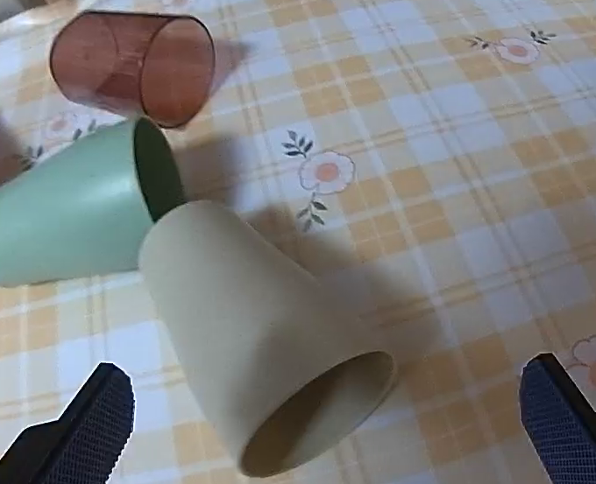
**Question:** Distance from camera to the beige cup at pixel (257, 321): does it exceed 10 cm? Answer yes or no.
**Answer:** yes

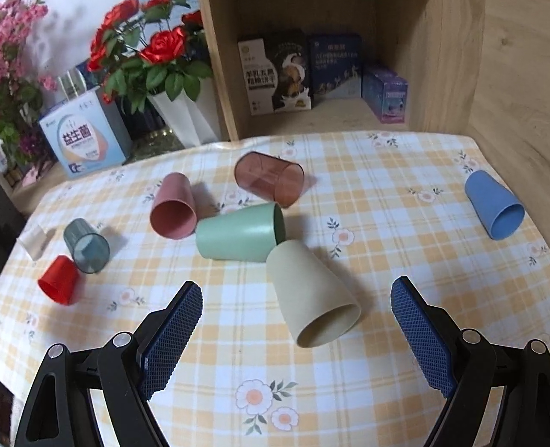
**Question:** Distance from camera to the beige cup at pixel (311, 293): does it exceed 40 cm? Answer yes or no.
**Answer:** no

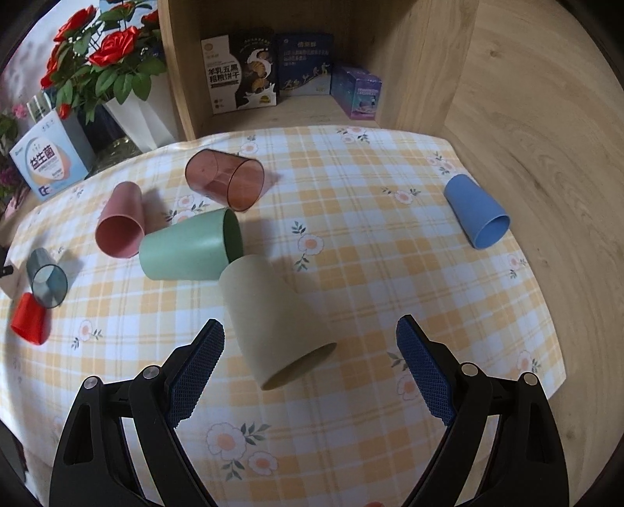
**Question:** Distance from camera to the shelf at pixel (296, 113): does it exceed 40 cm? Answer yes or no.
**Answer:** yes

